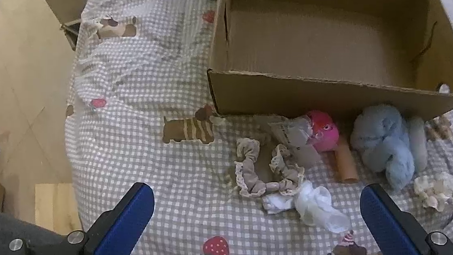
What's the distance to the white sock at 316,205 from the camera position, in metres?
0.184

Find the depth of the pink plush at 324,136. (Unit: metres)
0.222

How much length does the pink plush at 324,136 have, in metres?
0.041

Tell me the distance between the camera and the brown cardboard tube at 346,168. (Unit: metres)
0.234

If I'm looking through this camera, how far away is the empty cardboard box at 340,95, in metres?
0.207

